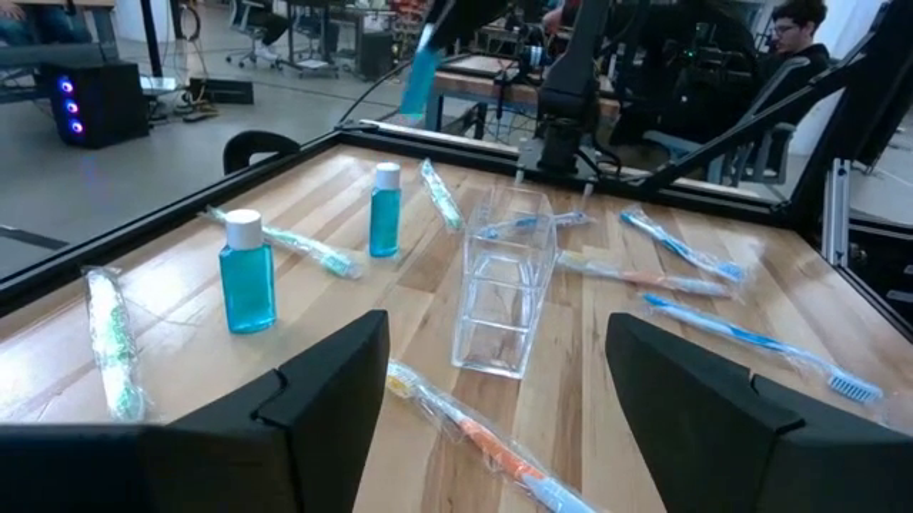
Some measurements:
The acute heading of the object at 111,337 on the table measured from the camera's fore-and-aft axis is 41°.
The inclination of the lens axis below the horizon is 29°.
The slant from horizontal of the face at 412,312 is 0°.
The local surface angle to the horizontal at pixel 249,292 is 89°.
